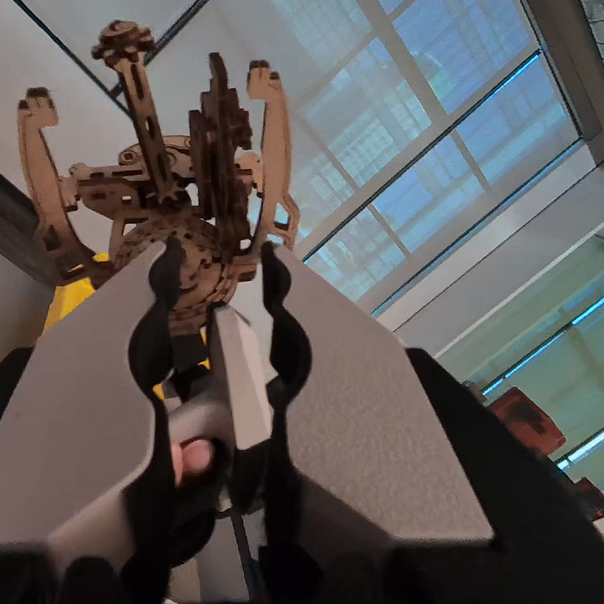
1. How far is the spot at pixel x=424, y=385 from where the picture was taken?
About 0.09 meters
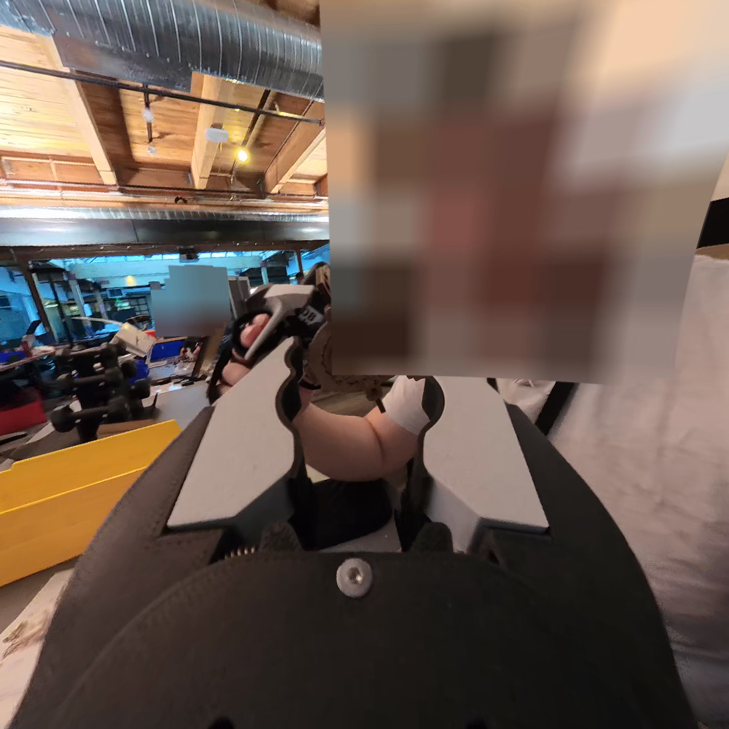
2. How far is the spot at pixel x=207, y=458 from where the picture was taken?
About 0.08 meters
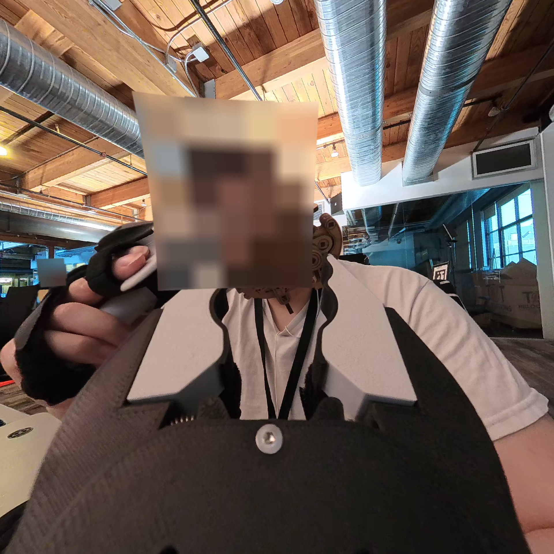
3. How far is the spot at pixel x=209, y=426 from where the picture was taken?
About 0.05 meters
